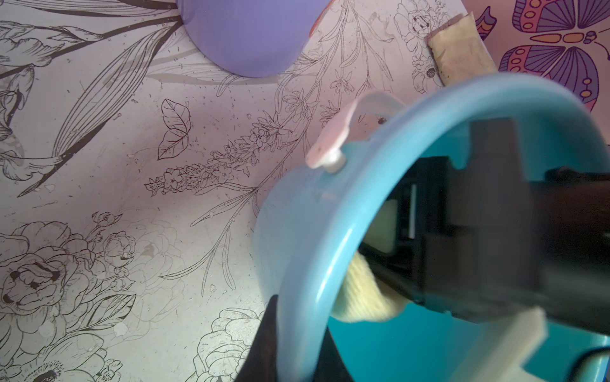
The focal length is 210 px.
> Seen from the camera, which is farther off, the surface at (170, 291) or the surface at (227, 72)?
The surface at (227, 72).
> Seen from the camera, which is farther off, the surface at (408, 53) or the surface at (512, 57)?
The surface at (512, 57).
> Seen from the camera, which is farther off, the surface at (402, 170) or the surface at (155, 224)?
The surface at (155, 224).
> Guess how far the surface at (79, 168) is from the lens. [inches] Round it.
8 inches.
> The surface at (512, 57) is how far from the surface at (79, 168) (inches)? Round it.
29 inches.
